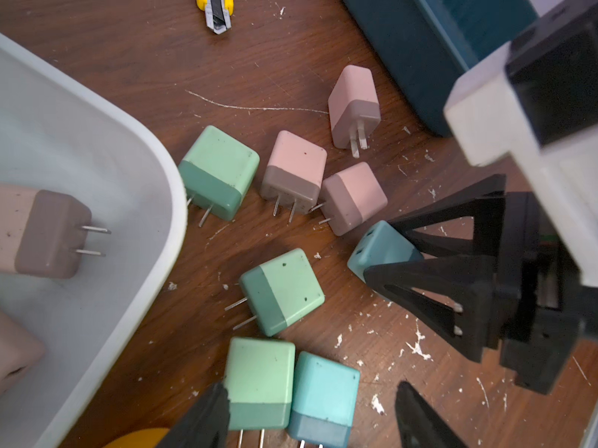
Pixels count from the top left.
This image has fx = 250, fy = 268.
[request] Say the depth of the spot at pixel (425, 267).
[reply] 13.8 centimeters
[request] How far does the camera sit from the spot at pixel (70, 226)?
[reply] 14.0 centimeters
[request] Which is nearer to the camera, would you say: the spot at pixel (379, 46) or the spot at pixel (530, 121)?
[reply] The spot at pixel (530, 121)
[request] I wonder if the spot at pixel (126, 15) is further away from the camera than the spot at pixel (292, 316). Yes or no?
[reply] Yes
[request] How far back from the lens is the spot at pixel (280, 179)?
[reply] 18.0 centimeters
[request] How far are the spot at pixel (280, 179) and the spot at pixel (126, 15) from each other?
[reply] 16.8 centimeters
[request] How long would a straight line from the spot at pixel (379, 46) to the spot at pixel (530, 121) be?
[reply] 23.2 centimeters
